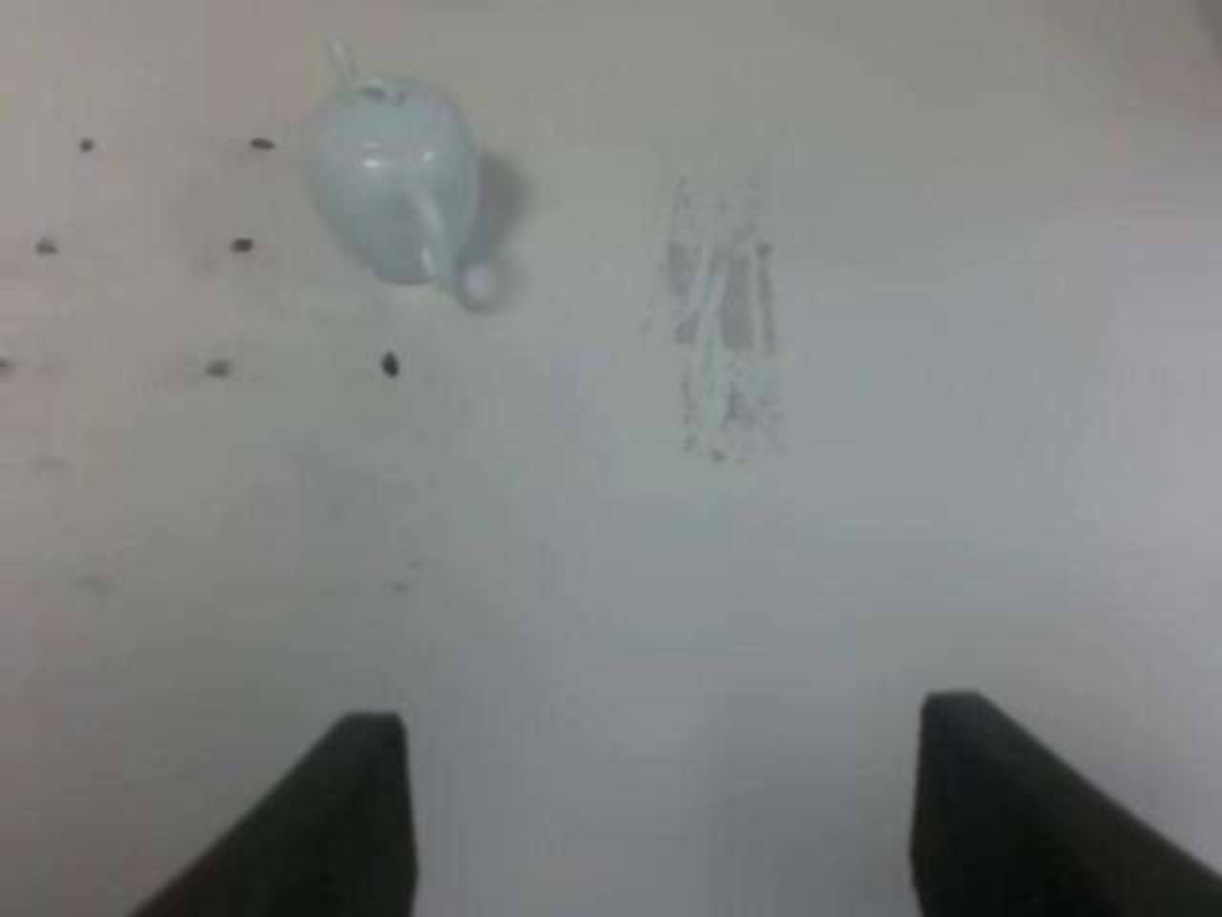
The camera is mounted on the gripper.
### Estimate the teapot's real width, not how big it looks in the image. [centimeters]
~7.0 centimetres.

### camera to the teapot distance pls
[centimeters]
~44.7 centimetres.

